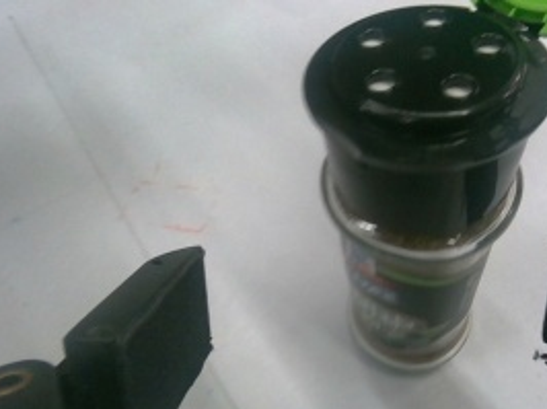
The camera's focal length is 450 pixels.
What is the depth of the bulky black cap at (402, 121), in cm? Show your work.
True size ≈ 3.6 cm
Edges: (315, 121), (541, 121)
Size in pixels = 541 - 315 = 226 px
Depth = focal length · true size / size in pixels = 450 · 3.6 / 226 = 7.2 cm
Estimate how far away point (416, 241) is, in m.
0.086
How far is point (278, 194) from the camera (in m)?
0.198
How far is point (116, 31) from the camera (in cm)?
28.6
